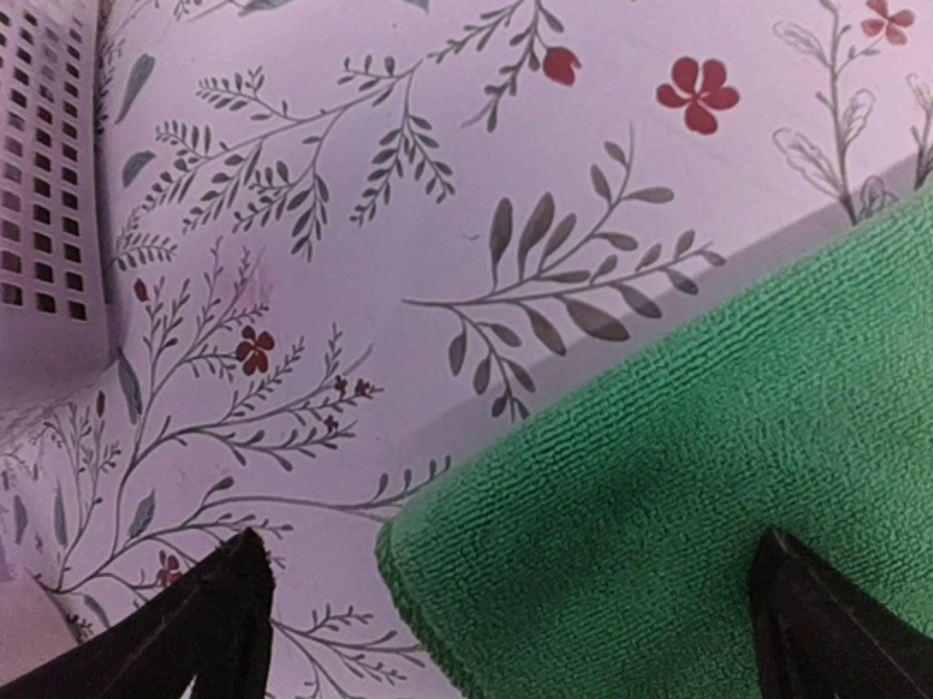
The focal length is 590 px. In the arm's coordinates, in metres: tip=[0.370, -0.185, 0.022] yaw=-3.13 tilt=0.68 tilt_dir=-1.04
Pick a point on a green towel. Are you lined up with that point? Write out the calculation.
Green towel: at (868, 406)
Spot straight below the gripper: (521, 567)
Offset right in the image ≈ 0.060 m
Offset up in the image ≈ 0.029 m
Image right, in the arm's axes = (cos(yaw), sin(yaw)) = (cos(-3.13), sin(-3.13)) = (-1.000, -0.012)
Image up, in the arm's axes = (-sin(yaw), cos(yaw)) = (0.012, -1.000)
Move = offset right × image right + offset up × image up = 0.060 × (-1.000, -0.012) + 0.029 × (0.012, -1.000) = (-0.060, -0.030) m
Goal = tip + move = (0.370, -0.185) + (-0.060, -0.030) = (0.310, -0.215) m
Length of the move = √((-0.060)² + (-0.030)²) = 0.067 m
Lined up (within 0.02 m)? 0.067 ≥ 0.02, so no
